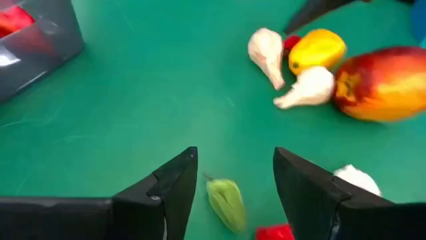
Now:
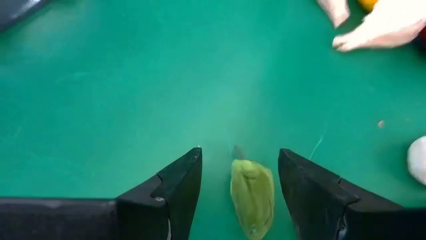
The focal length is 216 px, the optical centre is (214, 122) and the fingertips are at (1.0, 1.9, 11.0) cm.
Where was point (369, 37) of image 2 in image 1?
[298, 100]
